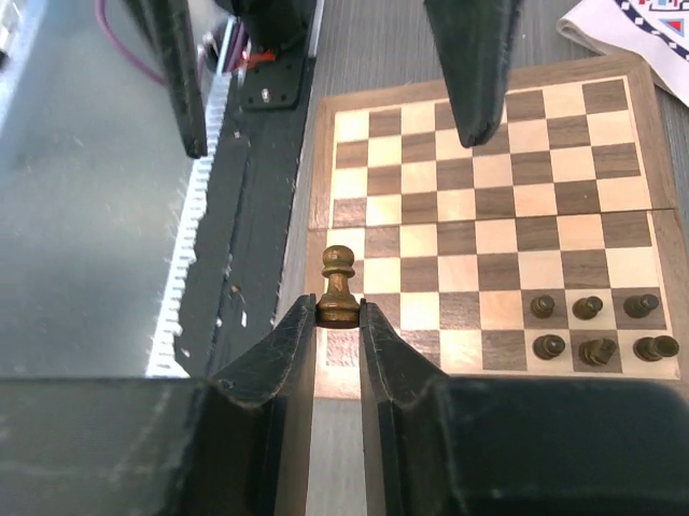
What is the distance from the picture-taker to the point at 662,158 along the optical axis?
31.6 cm

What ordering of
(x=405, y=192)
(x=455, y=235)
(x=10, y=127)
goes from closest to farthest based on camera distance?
(x=455, y=235) < (x=405, y=192) < (x=10, y=127)

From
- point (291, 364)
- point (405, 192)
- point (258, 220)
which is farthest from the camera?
point (258, 220)

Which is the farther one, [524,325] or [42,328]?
[42,328]

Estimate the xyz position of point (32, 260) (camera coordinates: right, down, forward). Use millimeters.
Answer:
(-373, 4, 497)

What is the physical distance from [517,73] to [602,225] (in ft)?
0.508

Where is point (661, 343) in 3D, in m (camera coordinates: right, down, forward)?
(0.195, 0.053, 0.258)

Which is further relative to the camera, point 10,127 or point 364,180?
point 10,127

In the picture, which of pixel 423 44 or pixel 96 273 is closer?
pixel 423 44

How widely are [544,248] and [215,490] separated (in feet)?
1.071

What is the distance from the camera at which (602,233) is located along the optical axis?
12.30 inches

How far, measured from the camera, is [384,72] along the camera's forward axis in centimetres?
43.7

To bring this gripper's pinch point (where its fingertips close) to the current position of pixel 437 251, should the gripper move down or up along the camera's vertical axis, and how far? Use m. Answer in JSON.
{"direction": "up", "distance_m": 0.023}

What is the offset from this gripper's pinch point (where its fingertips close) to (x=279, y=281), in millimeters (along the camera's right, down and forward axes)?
(-61, 4, 254)

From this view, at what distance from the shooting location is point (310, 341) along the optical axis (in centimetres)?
10.7

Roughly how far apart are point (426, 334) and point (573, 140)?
19.7 centimetres

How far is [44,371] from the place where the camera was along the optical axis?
1.461ft

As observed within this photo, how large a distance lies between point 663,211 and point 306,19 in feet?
1.312

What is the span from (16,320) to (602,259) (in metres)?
0.594

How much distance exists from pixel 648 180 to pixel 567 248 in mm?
80

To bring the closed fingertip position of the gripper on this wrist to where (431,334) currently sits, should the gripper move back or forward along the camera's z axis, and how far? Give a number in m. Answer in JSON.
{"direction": "forward", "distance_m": 0.177}

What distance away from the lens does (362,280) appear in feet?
1.162

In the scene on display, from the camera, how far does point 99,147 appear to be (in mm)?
521

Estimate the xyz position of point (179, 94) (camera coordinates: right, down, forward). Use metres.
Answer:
(-0.044, -0.043, 0.109)

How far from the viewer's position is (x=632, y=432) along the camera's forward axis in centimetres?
3.2

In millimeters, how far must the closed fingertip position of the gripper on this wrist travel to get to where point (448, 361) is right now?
196

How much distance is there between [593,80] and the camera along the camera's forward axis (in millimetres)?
349
